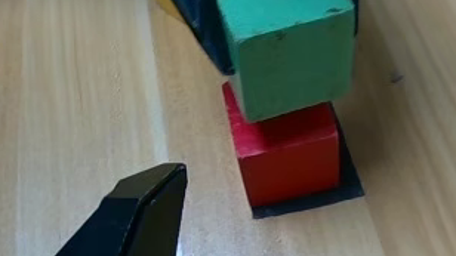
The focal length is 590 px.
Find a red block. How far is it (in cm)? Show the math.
Location: (289, 156)
Edge pixels: (236, 149), (338, 123)
Span in the image = √((338 - 236)² + (149 - 123)²) = 105 px
Actual span ≈ 4.1 cm
Distance = focal length × actual span / span in the image = 590 × 4.1 / 105 = 23.0 cm
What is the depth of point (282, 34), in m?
0.189
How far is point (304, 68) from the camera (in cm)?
20.2
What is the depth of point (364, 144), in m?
0.270
